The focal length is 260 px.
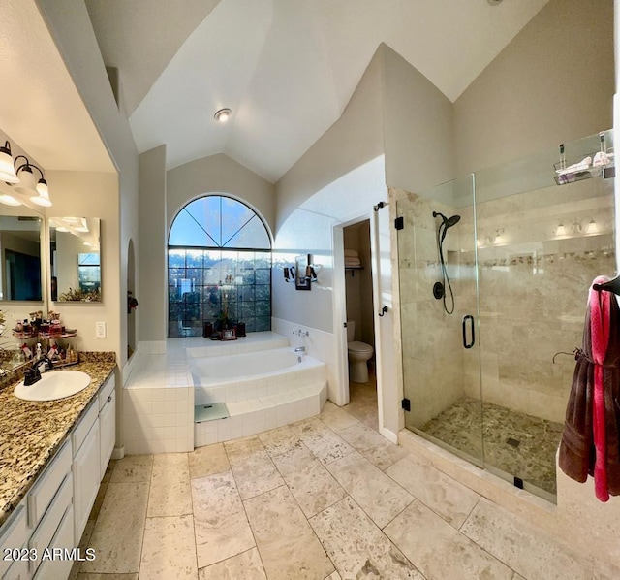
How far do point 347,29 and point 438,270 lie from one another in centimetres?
223

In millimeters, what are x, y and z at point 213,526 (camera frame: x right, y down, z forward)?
(-554, 1357, 1470)

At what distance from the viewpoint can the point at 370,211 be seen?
2.37 m

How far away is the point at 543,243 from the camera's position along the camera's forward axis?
2.33m

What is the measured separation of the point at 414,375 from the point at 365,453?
79cm

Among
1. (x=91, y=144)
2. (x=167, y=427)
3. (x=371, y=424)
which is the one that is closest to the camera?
(x=91, y=144)

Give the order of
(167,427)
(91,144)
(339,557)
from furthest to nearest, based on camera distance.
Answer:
(167,427) → (91,144) → (339,557)

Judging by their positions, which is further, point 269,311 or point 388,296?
point 269,311

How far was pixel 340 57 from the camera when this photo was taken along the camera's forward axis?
7.54 feet

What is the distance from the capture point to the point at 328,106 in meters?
2.71

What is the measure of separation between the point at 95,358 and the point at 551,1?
482cm

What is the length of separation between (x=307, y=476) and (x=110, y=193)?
2651 millimetres

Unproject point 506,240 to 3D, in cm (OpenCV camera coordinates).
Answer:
(196, -50, 255)

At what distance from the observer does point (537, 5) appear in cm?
223

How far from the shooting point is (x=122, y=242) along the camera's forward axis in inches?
85.7

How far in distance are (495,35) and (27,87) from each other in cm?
354

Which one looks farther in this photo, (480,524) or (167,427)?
(167,427)

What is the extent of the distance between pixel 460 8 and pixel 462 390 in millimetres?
3506

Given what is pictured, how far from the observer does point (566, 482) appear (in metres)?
1.35

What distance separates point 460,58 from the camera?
8.14ft

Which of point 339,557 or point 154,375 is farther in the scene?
point 154,375

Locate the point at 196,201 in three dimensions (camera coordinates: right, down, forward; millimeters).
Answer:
(-1855, -1444, 4164)

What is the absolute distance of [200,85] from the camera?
2.40 metres
